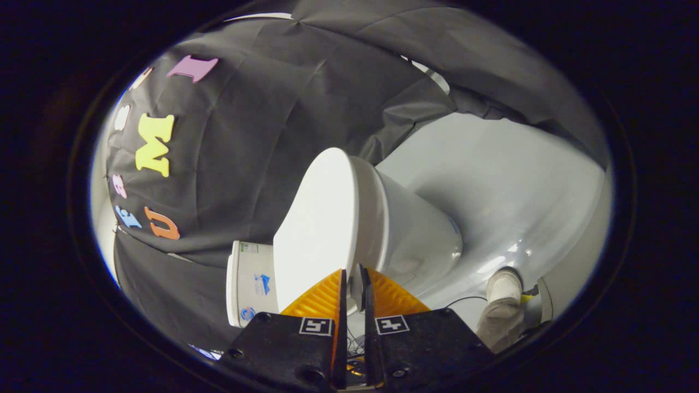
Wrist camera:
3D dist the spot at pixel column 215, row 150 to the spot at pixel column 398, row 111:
93.4 cm
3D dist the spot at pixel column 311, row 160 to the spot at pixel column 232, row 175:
45.3 cm
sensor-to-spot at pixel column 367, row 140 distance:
91.2 cm
